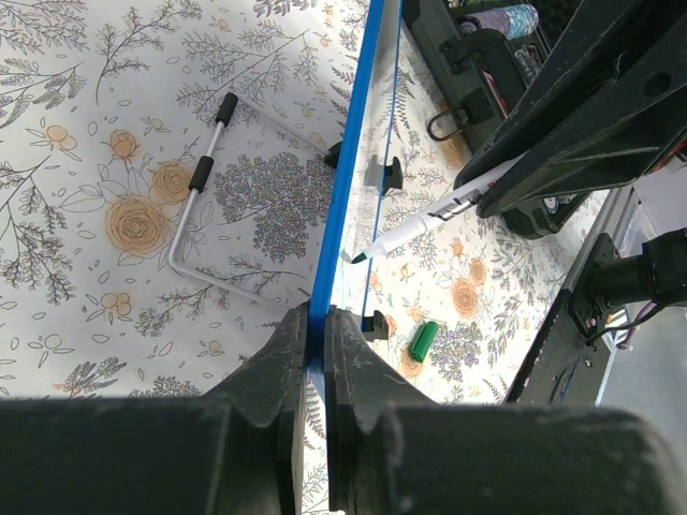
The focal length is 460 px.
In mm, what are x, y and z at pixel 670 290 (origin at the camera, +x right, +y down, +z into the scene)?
(400, 40, 572)

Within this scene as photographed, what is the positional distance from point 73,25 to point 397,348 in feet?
1.121

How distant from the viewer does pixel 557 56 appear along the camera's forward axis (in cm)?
18.6

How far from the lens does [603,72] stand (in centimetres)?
19.0

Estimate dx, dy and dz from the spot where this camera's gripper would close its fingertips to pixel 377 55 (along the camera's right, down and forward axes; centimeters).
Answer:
(2.1, -10.2, 3.9)

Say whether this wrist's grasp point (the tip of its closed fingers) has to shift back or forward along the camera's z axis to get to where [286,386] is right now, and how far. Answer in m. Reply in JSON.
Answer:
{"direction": "back", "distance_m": 0.065}

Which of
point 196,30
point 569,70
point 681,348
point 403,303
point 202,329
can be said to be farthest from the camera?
point 681,348

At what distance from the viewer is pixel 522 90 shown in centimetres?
48.1

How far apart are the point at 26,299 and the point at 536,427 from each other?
0.282m

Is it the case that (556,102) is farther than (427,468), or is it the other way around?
(556,102)

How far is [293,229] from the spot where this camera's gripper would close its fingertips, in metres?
0.225

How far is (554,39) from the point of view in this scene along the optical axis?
2.185 feet

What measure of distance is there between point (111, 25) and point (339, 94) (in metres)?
0.202

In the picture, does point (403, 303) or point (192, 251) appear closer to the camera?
point (192, 251)

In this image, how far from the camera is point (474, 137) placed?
53.7 centimetres

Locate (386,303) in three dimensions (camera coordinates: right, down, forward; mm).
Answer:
(38, 41, 412)

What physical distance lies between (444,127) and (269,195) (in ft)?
0.862

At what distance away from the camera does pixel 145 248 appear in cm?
29.1

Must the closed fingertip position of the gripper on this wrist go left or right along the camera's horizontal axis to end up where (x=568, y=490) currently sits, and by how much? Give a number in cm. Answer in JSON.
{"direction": "right", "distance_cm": 2.2}

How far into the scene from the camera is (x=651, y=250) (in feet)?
1.962

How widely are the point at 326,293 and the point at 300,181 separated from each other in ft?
0.849

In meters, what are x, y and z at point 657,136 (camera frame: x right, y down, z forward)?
(0.130, -0.050, 0.194)

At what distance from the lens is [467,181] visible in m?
0.211

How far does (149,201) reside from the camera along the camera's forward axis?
0.300 m

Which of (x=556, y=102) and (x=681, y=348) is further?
(x=681, y=348)

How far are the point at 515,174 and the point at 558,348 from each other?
0.444 meters

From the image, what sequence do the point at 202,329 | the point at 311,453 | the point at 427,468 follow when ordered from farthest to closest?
the point at 311,453 → the point at 202,329 → the point at 427,468
